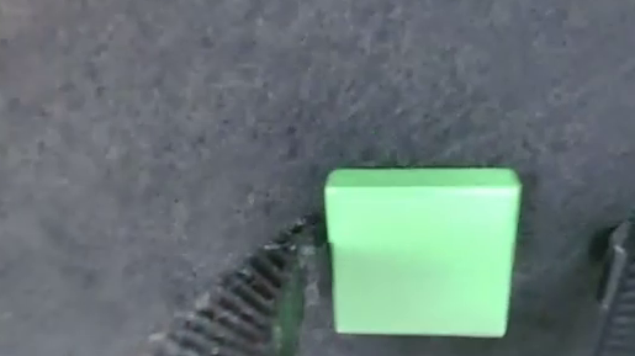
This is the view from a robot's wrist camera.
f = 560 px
<question>Can I get the width of the green square located at [422, 251]?</question>
<answer>1.5 inches</answer>
